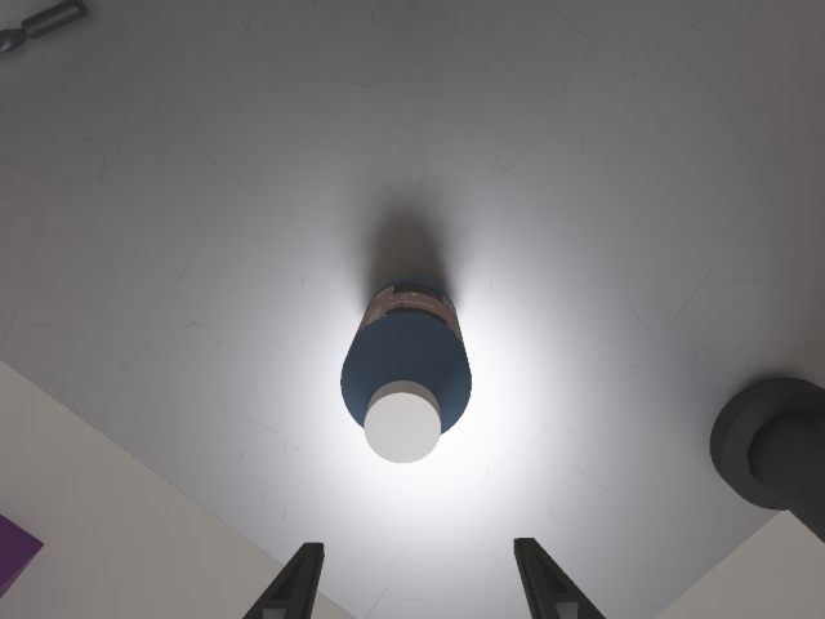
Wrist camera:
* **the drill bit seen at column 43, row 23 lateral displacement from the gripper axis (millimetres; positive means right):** -214
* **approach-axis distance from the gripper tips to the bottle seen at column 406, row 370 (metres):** 0.094
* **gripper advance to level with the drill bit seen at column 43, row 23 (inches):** 8.8
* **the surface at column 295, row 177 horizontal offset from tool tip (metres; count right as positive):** -0.074
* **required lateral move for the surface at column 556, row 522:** right
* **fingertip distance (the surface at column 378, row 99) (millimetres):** 268
